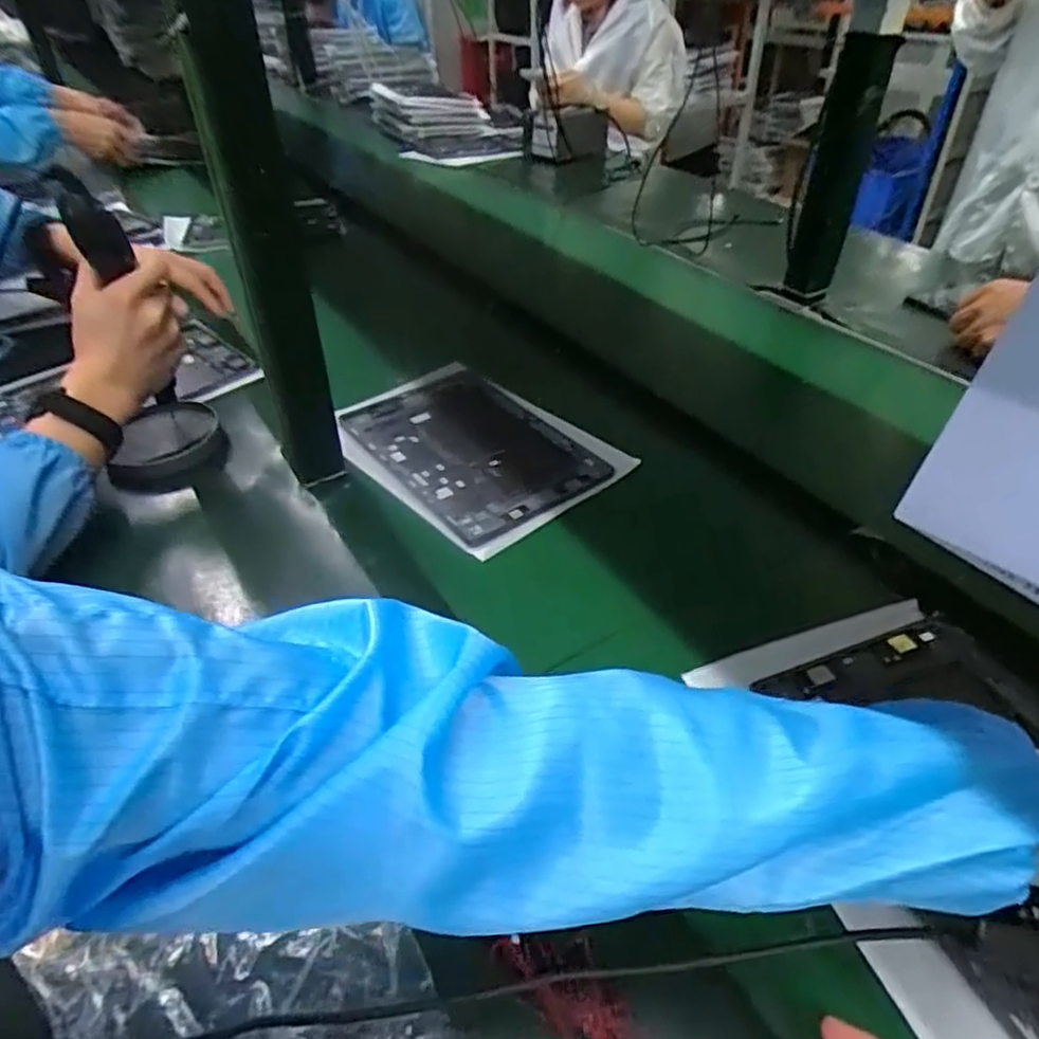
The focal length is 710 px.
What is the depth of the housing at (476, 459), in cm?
70.6
